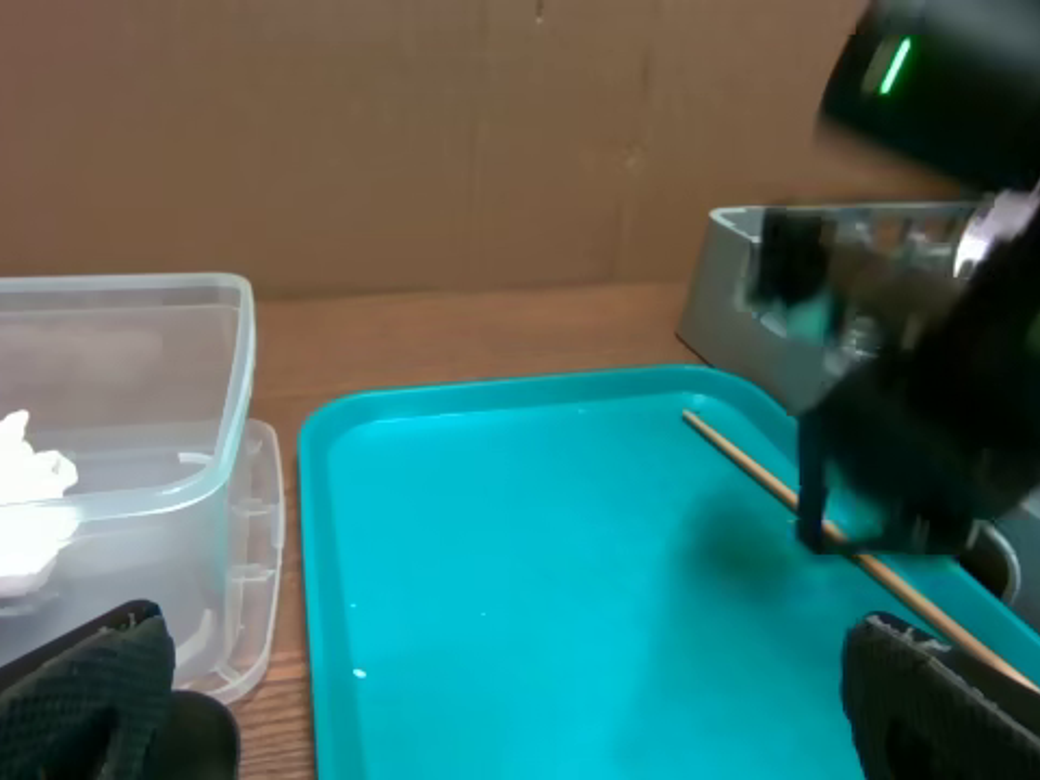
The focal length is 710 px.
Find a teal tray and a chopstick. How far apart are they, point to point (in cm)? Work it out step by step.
Teal tray: pixel (579, 616), depth: about 31.5 cm
Chopstick: pixel (781, 490), depth: about 39.9 cm
Gap in the image plane: about 13.0 cm
Depth gap = 39.9 - 31.5 = 8.4 cm
Straight-line distance = sqrt(gap in the image plane^2 + depth gap^2) = sqrt(13.0^2 + 8.4^2) = 15.5 cm
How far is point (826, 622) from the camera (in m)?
0.32
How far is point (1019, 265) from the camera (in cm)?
21.1
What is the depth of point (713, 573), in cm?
34.4
